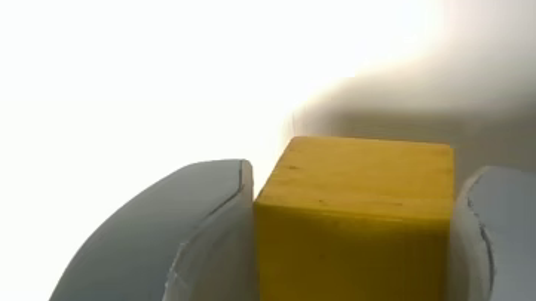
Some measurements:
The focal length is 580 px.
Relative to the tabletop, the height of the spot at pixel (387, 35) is 0.0 centimetres.
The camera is 17.7 centimetres above the tabletop.
